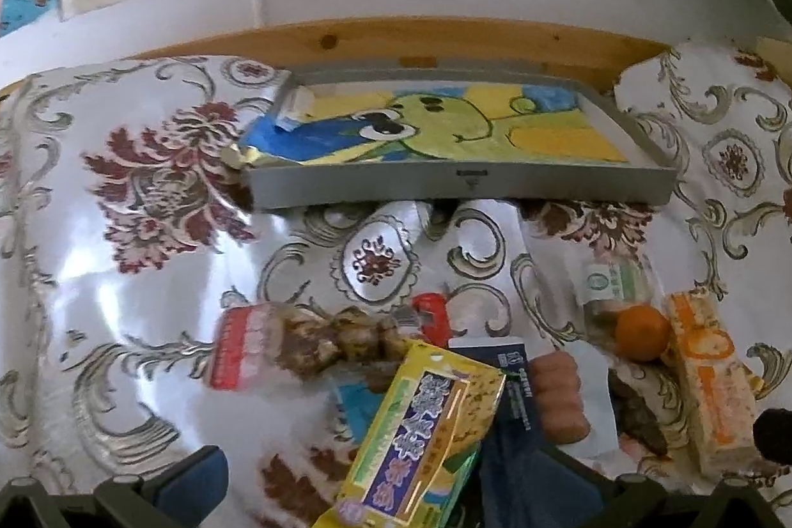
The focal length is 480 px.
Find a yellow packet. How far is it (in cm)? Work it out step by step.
Location: (438, 410)
Opposite edges: (368, 430), (454, 477)
Span in the image = sqrt((454 - 368)^2 + (477 - 430)^2) = 98 px
Real span: about 4.5 cm
Depth = focal length * real span / span in the image = 480 * 4.5 / 98 = 22.0 cm
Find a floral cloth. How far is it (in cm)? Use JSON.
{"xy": [47, 291], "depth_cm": 22.6}
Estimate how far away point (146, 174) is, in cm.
33.1
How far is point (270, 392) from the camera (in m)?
0.261
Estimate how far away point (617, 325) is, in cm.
28.0
